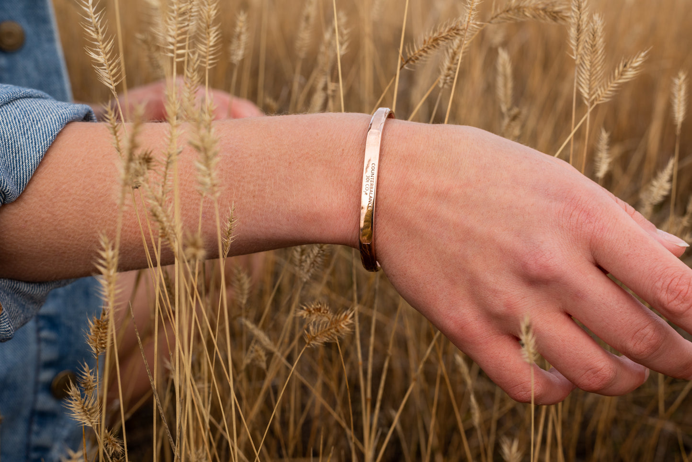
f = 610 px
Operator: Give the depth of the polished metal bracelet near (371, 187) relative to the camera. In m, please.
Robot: Around 0.234 m.
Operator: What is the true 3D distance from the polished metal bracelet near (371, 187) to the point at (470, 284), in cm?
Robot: Around 5.3 cm.
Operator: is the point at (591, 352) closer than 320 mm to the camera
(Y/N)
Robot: Y.
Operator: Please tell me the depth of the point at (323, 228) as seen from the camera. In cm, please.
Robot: Around 24.8 cm.
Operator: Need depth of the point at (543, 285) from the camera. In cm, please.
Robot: Around 22.8 cm.
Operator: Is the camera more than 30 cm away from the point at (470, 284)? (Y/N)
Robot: N.
